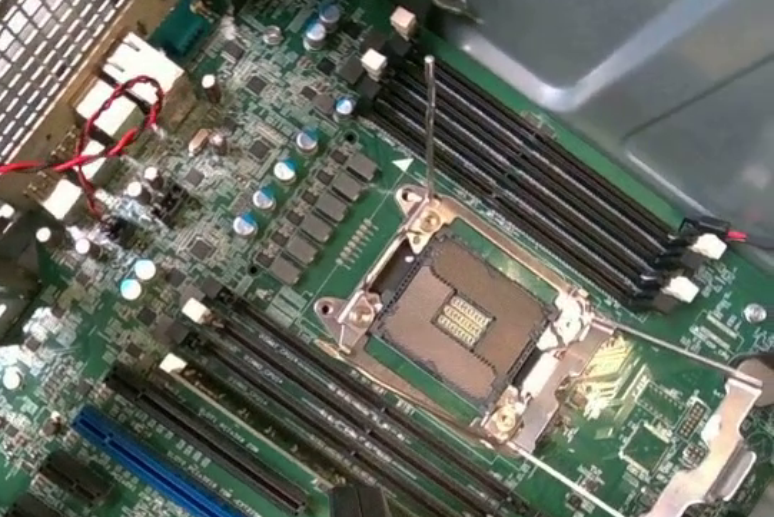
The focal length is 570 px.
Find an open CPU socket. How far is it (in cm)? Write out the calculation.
Location: (461, 311)
Edges: (402, 277), (523, 360)
Span in the image = √((523 - 402)² + (360 - 277)²) = 147 px
Actual span ≈ 5.9 cm
Distance from the camera = focal length · actual span / span in the image = 570 · 5.9 / 147 = 22.9 cm
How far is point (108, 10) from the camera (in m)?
0.184
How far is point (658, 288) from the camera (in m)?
0.219
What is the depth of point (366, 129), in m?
0.229
